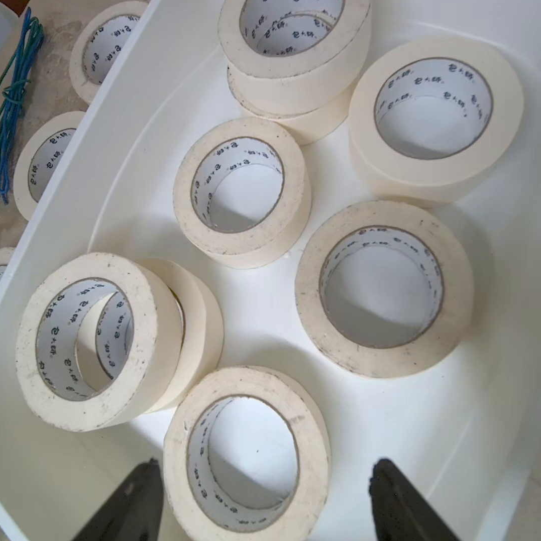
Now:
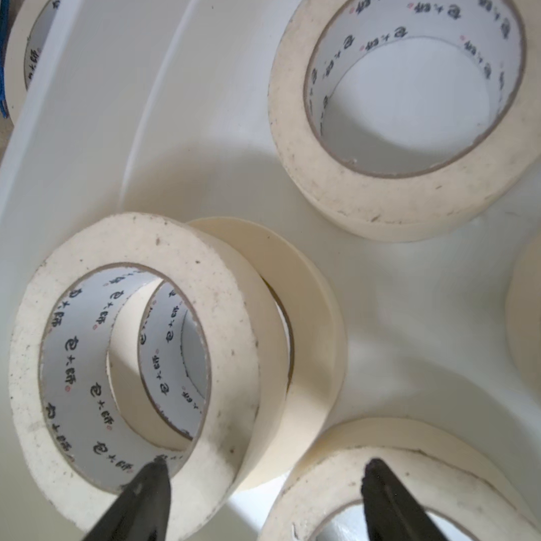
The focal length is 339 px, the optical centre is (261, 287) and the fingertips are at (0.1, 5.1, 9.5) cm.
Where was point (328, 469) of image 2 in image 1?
[202, 386]
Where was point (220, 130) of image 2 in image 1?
[152, 209]
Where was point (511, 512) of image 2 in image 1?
[286, 388]
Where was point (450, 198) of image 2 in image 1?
[256, 241]
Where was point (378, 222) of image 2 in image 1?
[225, 254]
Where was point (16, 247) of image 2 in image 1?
[28, 273]
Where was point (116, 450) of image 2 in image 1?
[79, 391]
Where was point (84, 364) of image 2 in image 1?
[61, 345]
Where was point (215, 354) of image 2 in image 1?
[136, 317]
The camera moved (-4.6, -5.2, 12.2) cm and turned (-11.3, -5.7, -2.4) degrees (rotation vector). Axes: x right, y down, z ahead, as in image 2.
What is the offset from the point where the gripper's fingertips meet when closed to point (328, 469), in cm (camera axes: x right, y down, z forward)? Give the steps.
Same point in image 1: (202, 386)
Lens distortion: small
With the camera's turn undone = (202, 386) rotated by (11.3, 5.7, 2.4) degrees = (235, 314)
Parallax in y = 314 - 469 = -155 px
Pixels from centre = 314 - 287 = 27 px
Depth = (focal length · move down - pixels from centre · move ahead) / parallax = (339 · (-5.2) - 27 · 12.2) / (-155) = (-1762.8 - 329.4) / (-155) = -2092.2 / (-155) = 13.5 cm
Right of the camera ≈ 2.7 cm
Down from the camera ≈ 6.8 cm
From the fingertips = (right, down, depth) - fingertips = (2.7, 6.8, 13.5) - (0.1, 5.1, 9.5) = (2.6, 1.7, 4.0) cm
Would closing now pinch that exact spot? no
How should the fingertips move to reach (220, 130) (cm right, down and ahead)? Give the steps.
Same point in image 1: (152, 209)
Lens distortion: small
With the camera's turn undone = (152, 209) rotated by (11.3, 5.7, 2.4) degrees = (187, 133)
Parallax in x = 187 - 220 = -33 px
Pixels from centre = 187 - 261 = -74 px
Depth = (focal length · move right - pixels from centre · move ahead) / parallax = (339 · (-4.6) - (-74) · 12.2) / (-33) = (-1559.4 - (-902.8)) / (-33) = -656.6 / (-33) = 19.9 cm
Right of the camera ≈ -2.4 cm
Down from the camera ≈ -8.6 cm
From the fingertips = (right, down, depth) - fingertips = (-2.4, -8.6, 19.9) - (0.1, 5.1, 9.5) = (-2.5, -13.7, 10.4) cm
Would closing now pinch that exact spot? no
